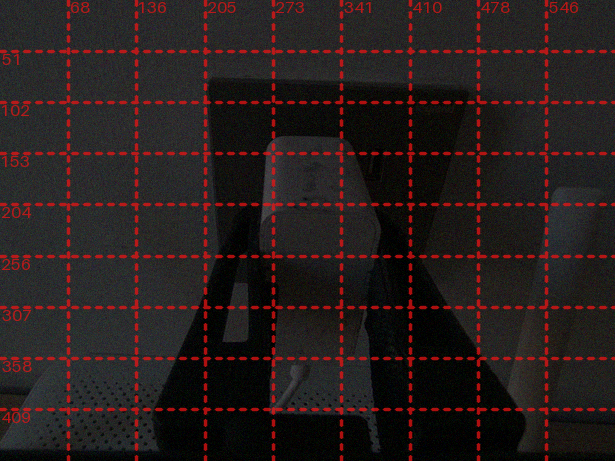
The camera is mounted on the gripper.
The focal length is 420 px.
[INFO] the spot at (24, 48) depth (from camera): 145 millimetres
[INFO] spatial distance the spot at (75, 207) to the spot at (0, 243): 48 millimetres
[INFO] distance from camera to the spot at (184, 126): 163 millimetres
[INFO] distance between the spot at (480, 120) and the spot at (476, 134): 5 millimetres
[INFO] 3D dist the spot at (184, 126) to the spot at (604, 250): 193 millimetres
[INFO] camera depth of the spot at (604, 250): 197 millimetres
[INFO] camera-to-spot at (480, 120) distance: 161 millimetres
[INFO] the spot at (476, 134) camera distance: 163 millimetres
